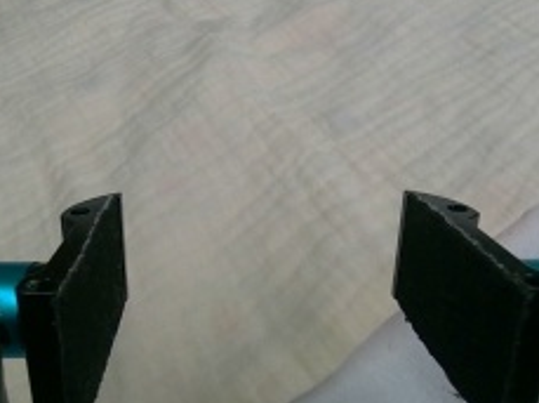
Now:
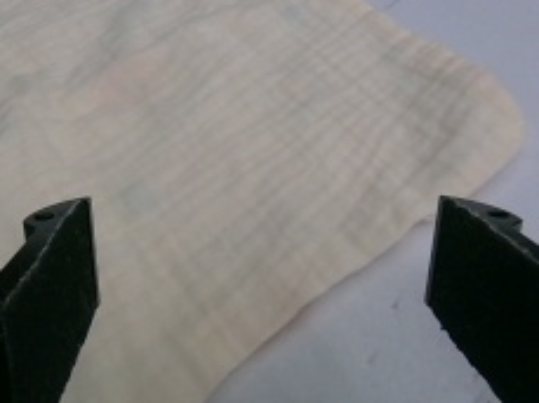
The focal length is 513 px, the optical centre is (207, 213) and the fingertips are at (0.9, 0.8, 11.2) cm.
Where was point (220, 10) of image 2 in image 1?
out of view
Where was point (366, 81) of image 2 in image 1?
out of view
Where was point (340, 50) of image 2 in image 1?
[518, 11]
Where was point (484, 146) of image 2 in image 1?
out of view
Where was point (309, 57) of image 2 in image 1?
[488, 15]
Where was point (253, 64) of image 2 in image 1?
[433, 19]
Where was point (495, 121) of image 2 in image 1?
out of view
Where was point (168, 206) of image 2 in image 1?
[372, 127]
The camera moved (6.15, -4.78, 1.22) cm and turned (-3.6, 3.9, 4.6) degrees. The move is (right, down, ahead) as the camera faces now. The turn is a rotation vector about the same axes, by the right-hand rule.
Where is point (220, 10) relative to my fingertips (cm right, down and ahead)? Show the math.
Match in image 1: out of view, so can't triangulate
Estimated depth: about 24.9 cm
Right of the camera = (x - centre x) * depth / focal length = (220 - 207) * 24.9 / 513 = 0.6 cm
Down from the camera = (y - centre y) * depth / focal length = (10 - 213) * 24.9 / 513 = -9.9 cm
From the fingertips = (right, down, depth) - fingertips = (0.6, -9.9, 24.9) - (0.9, 0.8, 11.2) = (-0.3, -10.7, 13.7) cm
Is that point where the fingertips would close? no
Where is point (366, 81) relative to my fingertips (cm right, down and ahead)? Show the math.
Match in image 1: out of view, so can't triangulate
Estimated depth: about 21.4 cm
Right of the camera = (x - centre x) * depth / focal length = (366 - 207) * 21.4 / 513 = 6.6 cm
Down from the camera = (y - centre y) * depth / focal length = (81 - 213) * 21.4 / 513 = -5.5 cm
From the fingertips = (right, down, depth) - fingertips = (6.6, -5.5, 21.4) - (0.9, 0.8, 11.2) = (5.7, -6.3, 10.2) cm
Is that point where the fingertips would close? no
